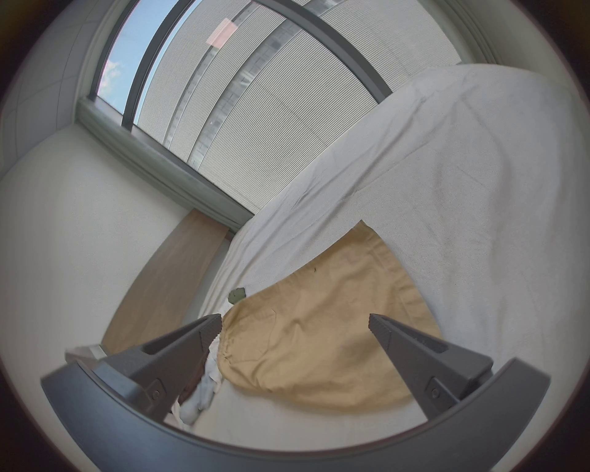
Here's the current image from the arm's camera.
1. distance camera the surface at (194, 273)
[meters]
1.028 m
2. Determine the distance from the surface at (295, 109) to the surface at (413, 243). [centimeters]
109.8 cm
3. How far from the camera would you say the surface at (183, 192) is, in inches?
45.7 in
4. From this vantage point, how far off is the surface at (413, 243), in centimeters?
19.8 cm
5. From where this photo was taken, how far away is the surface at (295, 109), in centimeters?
87.5 cm
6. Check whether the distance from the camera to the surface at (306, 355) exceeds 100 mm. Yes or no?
Yes
